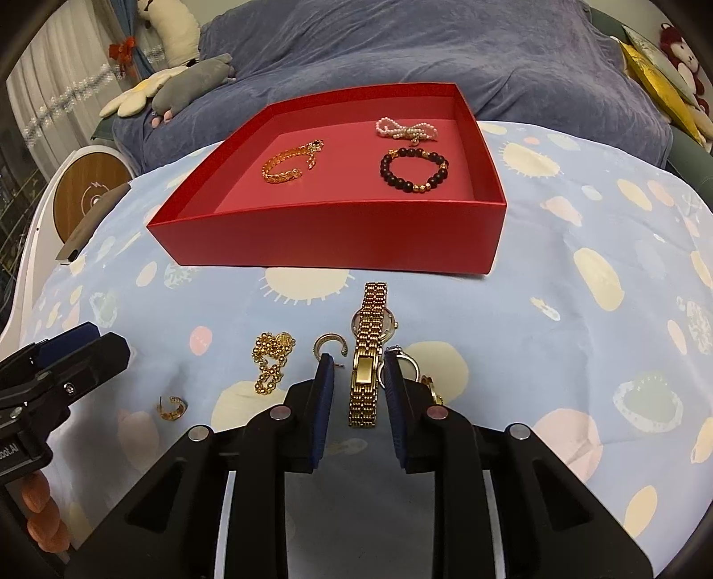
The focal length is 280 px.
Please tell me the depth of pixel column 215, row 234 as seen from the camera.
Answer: 0.157 meters.
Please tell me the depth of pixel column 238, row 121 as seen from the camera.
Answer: 0.711 meters.
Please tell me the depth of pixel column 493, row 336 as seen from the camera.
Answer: 0.125 meters.
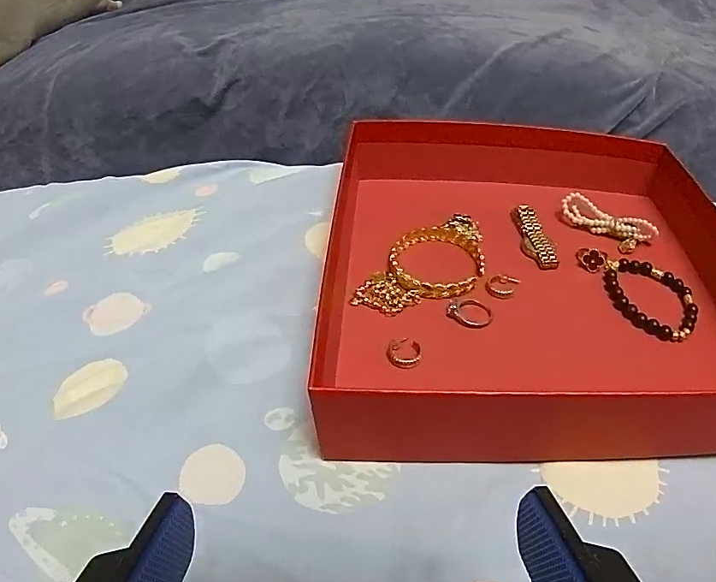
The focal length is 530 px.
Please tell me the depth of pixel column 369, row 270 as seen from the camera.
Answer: 0.314 meters.
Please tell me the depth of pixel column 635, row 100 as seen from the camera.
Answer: 0.727 meters.
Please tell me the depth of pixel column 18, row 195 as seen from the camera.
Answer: 0.422 meters.
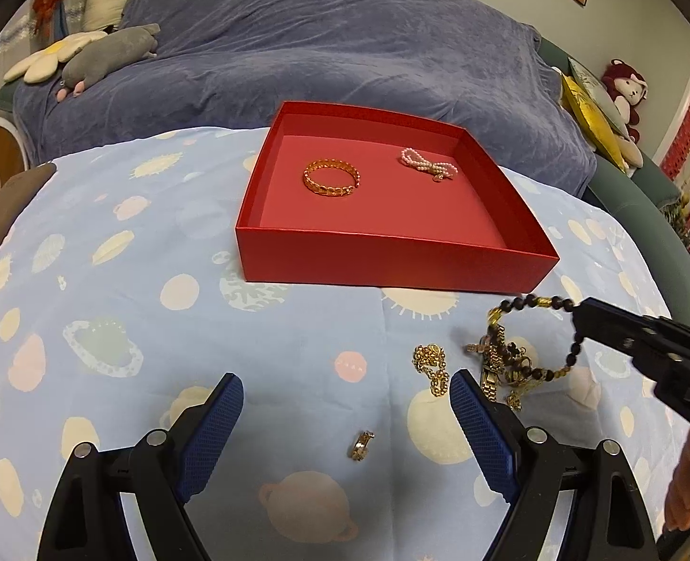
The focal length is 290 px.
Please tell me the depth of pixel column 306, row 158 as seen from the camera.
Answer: 0.307 meters.
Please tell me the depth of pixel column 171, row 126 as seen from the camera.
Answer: 0.641 meters.
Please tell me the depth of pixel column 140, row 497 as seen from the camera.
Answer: 0.041 meters.
